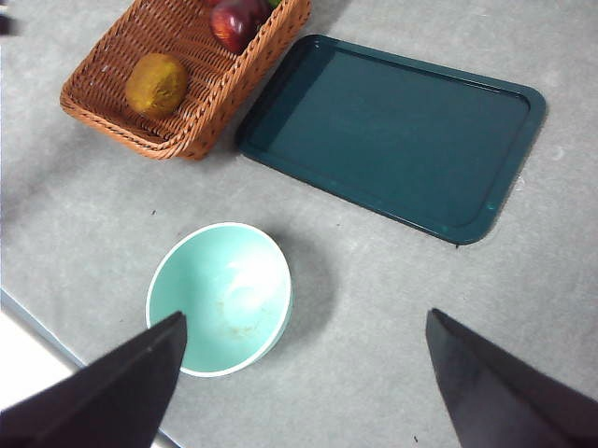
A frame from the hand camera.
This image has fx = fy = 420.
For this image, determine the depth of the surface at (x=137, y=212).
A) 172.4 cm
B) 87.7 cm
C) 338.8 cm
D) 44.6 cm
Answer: D
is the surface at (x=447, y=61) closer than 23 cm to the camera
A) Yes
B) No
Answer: B
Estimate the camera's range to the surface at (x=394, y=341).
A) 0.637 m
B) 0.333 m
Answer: B
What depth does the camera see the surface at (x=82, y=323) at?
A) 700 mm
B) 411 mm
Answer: B
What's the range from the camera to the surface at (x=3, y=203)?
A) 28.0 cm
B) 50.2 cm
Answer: B
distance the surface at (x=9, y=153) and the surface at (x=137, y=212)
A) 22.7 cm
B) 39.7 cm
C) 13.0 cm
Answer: A
